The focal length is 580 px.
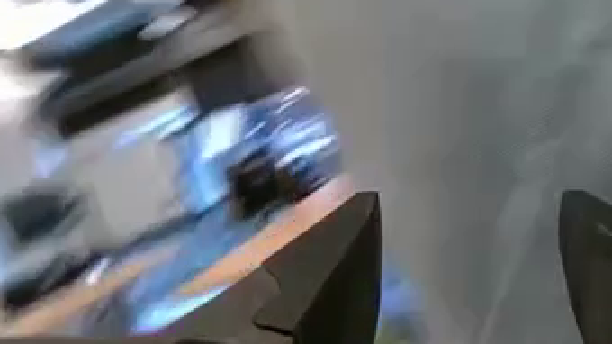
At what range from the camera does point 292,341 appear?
6.0 cm

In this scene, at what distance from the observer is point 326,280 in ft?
0.238

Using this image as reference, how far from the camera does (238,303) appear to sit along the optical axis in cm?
6.9

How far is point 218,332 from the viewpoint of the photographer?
63 millimetres

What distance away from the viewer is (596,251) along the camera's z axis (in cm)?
8.1

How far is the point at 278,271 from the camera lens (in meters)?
0.076

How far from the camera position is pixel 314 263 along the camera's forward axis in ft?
0.255

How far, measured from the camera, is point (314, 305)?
0.067 metres
